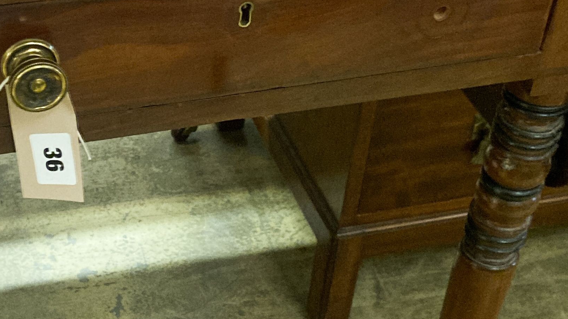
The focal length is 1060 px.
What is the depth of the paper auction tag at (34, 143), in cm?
80.0
